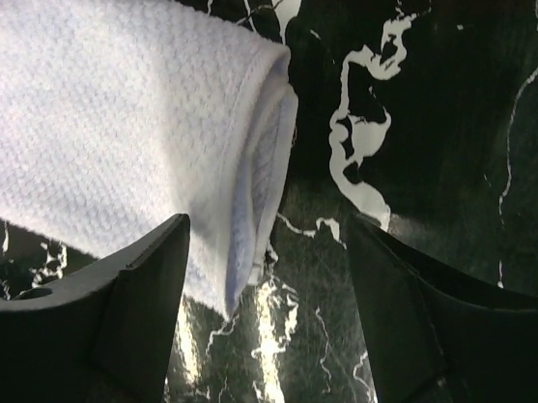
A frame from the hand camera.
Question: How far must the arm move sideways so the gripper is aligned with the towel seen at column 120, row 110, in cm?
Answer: left: 6 centimeters

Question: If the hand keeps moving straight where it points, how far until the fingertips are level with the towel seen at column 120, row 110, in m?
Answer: about 0.04 meters

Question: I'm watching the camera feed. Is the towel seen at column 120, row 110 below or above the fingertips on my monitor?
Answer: above

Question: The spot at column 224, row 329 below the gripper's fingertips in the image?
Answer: yes

